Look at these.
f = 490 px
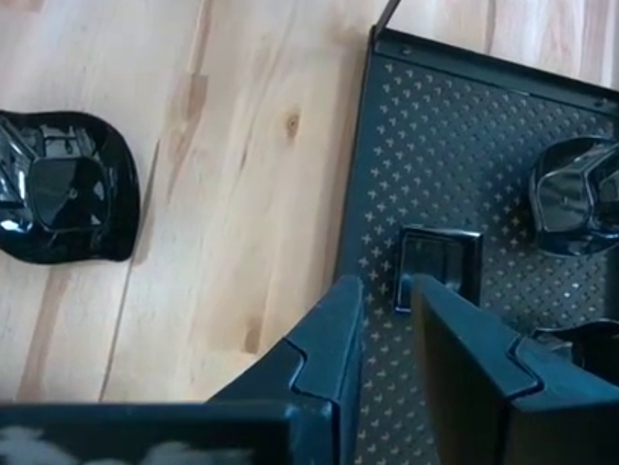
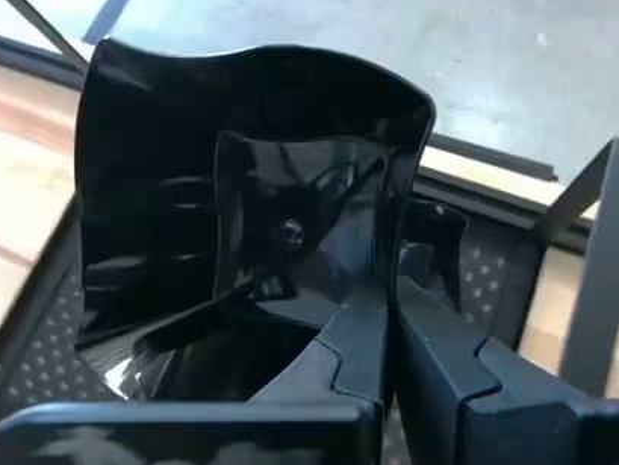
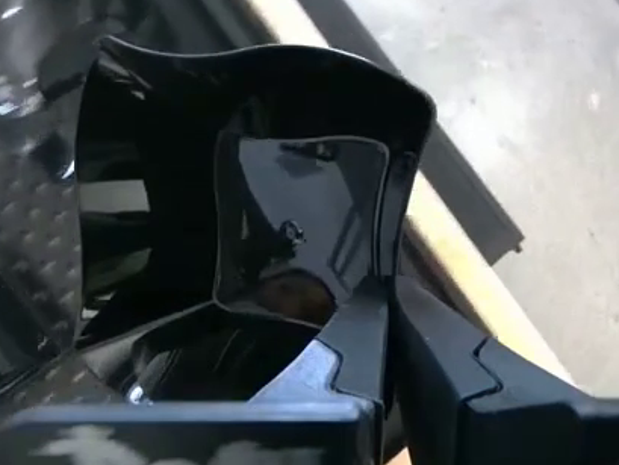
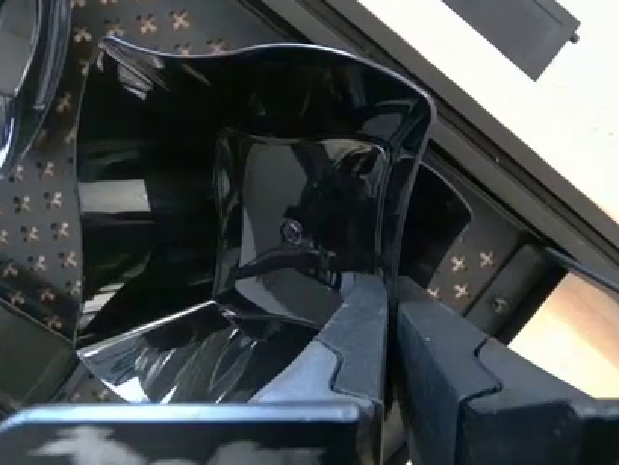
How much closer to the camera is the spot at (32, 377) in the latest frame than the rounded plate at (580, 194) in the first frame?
14.6 cm
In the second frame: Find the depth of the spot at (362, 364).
6.8 cm
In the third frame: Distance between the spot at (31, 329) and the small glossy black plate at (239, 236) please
13.4 cm
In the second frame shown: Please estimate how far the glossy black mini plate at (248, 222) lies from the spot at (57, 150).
31.7 cm
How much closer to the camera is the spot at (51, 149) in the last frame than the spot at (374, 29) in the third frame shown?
92.5 cm
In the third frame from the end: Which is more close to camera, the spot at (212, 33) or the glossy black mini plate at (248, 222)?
the glossy black mini plate at (248, 222)
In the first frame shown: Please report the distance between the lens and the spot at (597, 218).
34.0 cm
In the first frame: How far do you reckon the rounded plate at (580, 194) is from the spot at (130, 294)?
31.7 cm
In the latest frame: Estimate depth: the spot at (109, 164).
13.4 cm
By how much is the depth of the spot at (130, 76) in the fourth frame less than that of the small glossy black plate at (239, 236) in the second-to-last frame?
2.1 cm
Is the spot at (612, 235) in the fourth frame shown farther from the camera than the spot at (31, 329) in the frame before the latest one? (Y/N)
N
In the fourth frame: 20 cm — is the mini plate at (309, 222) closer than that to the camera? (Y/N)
Y
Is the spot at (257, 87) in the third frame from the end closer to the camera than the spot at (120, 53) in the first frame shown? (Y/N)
Y
